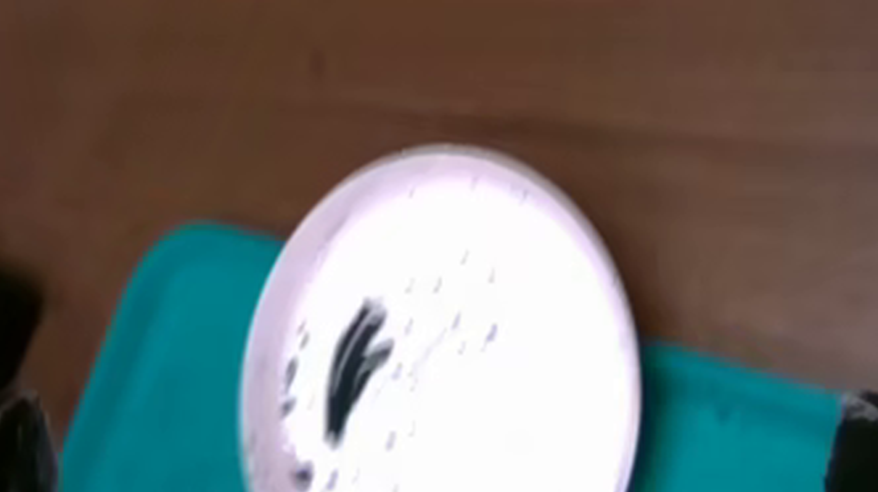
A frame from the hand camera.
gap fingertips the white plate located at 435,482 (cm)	26.6
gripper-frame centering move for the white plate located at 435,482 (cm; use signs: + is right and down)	[-0.2, 19.9]
